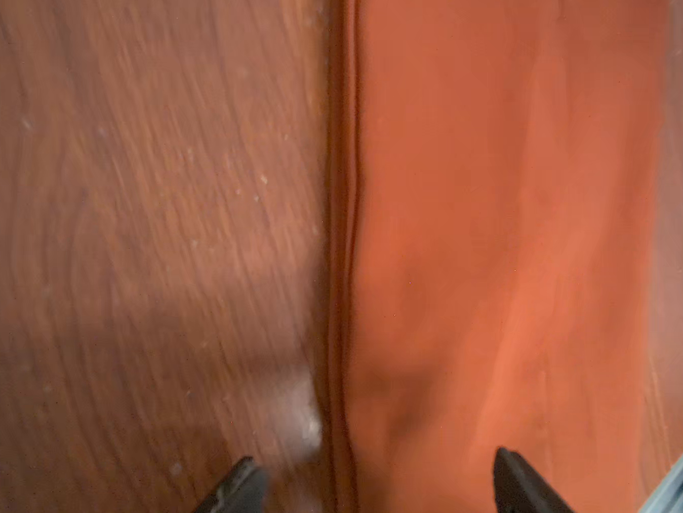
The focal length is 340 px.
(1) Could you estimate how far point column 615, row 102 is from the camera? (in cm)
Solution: Roughly 20 cm.
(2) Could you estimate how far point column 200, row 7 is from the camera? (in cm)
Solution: Roughly 11 cm.
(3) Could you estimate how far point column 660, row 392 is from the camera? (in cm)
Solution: Roughly 20 cm.
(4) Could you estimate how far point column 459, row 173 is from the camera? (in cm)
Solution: Roughly 14 cm.
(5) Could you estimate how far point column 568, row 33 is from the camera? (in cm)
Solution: Roughly 17 cm.
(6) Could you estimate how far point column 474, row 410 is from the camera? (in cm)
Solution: Roughly 13 cm.
